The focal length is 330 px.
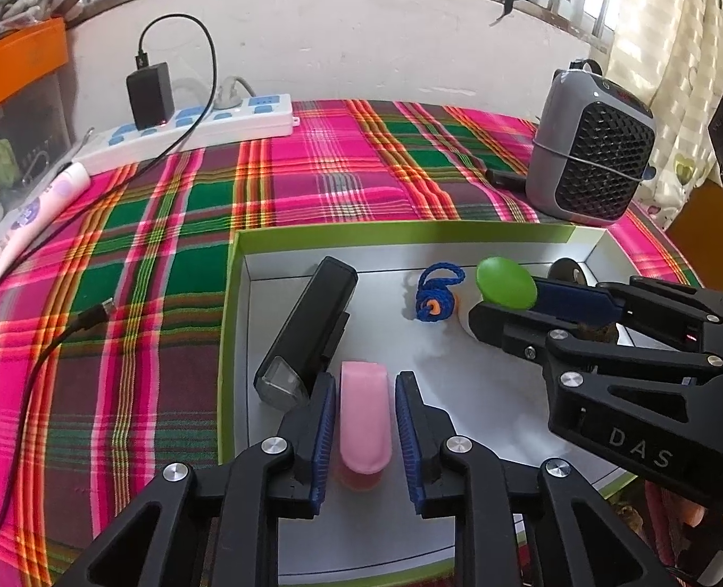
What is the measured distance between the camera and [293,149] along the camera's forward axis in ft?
0.886

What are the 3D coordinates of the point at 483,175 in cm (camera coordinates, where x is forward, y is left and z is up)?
(27.6, -11.3, 11.0)

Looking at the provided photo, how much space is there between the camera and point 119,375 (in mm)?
125

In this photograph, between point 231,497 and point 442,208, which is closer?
point 231,497

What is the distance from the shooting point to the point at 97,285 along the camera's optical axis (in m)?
0.156

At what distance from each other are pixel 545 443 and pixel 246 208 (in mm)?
223

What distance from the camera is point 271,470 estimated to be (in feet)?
0.213

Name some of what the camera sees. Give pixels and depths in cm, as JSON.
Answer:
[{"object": "smooth cardboard tray", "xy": [237, 277], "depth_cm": 13.5}]

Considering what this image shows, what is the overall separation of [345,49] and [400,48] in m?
0.082

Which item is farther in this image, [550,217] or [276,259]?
[550,217]

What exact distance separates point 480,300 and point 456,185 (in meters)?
0.131

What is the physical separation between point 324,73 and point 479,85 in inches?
10.04

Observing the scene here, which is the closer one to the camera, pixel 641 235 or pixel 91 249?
pixel 91 249

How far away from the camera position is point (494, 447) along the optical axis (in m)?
0.122

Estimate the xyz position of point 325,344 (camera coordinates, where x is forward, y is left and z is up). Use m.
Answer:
(0.125, 0.014, -0.020)

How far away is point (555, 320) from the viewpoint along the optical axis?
11.1 cm

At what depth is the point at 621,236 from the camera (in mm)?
249

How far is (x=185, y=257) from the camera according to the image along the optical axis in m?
0.176
